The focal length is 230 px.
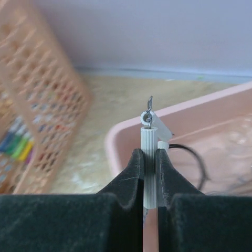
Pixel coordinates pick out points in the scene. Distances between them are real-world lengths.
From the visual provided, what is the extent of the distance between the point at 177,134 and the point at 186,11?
20.6 cm

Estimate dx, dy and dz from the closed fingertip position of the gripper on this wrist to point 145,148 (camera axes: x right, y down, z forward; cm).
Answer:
(-0.5, -0.5, -1.9)

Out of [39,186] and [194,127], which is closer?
[194,127]

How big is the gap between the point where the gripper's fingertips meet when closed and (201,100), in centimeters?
20.2

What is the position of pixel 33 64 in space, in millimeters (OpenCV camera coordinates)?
(-125, -84, 327)

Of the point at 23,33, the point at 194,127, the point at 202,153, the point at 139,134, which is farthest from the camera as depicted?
the point at 202,153

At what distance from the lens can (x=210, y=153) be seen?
0.425 m

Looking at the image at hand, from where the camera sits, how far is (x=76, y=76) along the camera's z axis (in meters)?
0.430

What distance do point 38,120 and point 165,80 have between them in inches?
10.89

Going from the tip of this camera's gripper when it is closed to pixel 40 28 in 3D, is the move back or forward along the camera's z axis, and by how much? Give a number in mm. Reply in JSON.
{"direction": "forward", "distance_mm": 168}

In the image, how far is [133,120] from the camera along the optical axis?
1.068 ft

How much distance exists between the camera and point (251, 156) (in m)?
0.408

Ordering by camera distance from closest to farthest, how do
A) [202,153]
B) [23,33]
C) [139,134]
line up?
[23,33] < [139,134] < [202,153]

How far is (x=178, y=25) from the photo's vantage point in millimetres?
391

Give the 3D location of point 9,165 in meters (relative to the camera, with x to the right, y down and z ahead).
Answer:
(-0.222, 0.075, 0.462)

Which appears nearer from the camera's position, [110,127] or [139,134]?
[139,134]

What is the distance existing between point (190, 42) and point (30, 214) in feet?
1.473

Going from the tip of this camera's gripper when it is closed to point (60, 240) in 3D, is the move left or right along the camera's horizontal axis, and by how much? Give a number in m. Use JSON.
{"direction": "left", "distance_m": 0.025}

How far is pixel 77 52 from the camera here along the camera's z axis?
0.515m

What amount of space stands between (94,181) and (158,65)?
0.285m

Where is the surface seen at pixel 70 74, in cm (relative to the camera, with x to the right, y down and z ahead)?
(-9.5, -8.9, 41.0)

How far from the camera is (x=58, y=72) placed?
0.380m

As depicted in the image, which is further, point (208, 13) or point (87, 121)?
point (87, 121)

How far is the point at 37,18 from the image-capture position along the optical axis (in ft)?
1.000

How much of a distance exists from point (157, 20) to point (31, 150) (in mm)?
325

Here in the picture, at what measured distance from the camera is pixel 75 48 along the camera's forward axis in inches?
19.90

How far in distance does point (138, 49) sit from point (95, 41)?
89mm
